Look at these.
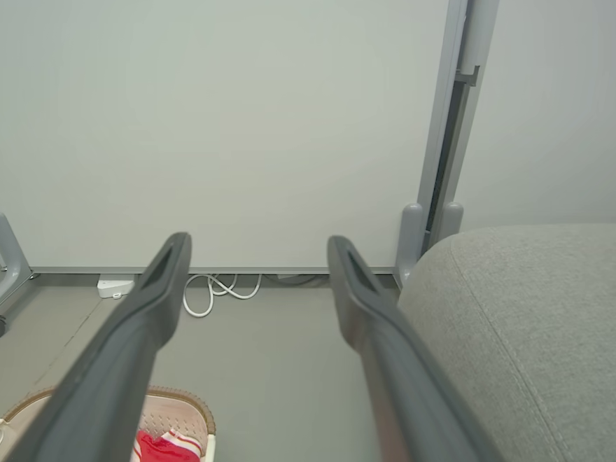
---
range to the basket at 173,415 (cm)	45.8
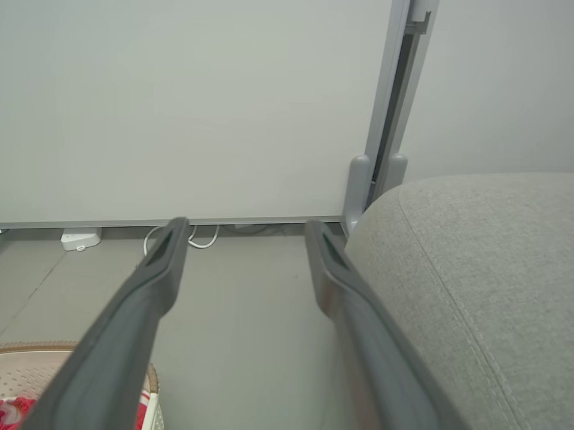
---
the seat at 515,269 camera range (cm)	23.6
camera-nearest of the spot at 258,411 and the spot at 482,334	spot at 482,334
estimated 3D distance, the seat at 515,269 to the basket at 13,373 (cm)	61.3
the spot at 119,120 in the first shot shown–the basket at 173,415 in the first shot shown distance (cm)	53.7
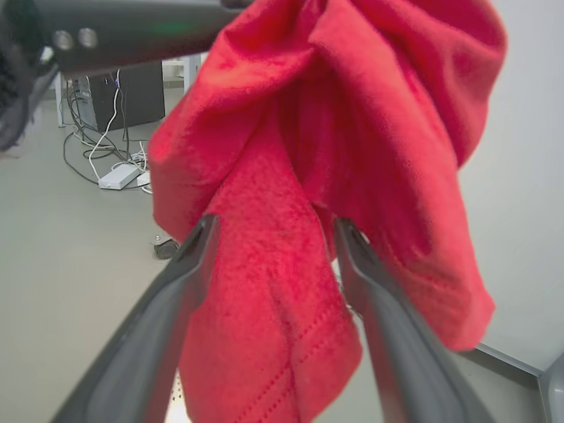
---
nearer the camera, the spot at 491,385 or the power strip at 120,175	spot at 491,385
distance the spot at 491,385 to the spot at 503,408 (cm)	4.8
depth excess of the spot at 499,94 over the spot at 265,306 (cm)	35.3
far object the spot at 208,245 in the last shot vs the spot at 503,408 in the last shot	spot at 503,408 in the last shot
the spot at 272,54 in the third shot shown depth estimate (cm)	7.6
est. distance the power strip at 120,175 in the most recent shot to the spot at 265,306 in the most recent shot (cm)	129.3
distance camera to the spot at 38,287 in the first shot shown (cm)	84.5
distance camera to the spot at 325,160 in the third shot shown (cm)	9.3
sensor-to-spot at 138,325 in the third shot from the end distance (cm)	7.1
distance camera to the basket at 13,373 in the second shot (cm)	36.6
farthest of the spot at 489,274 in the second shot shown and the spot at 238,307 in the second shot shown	spot at 238,307 in the second shot shown
